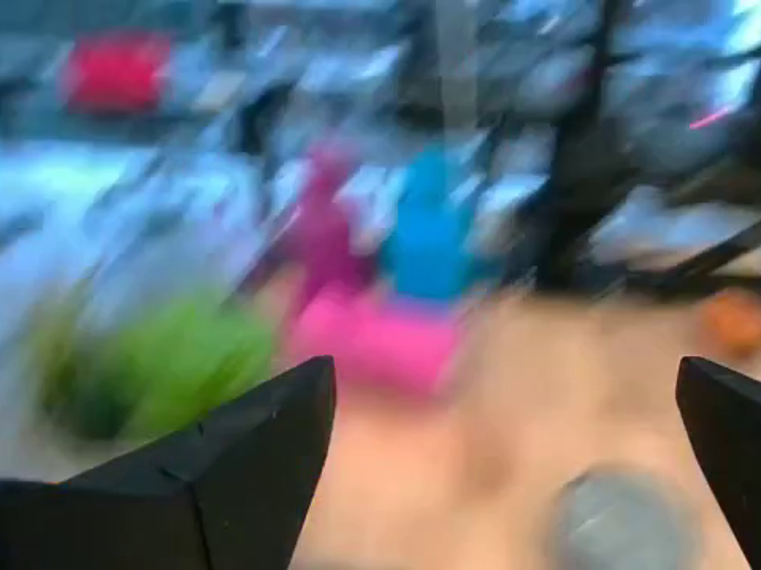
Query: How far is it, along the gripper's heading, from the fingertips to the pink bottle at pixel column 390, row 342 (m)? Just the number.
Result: 0.309
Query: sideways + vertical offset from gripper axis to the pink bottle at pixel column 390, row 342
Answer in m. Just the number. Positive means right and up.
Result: [-0.066, -0.143]
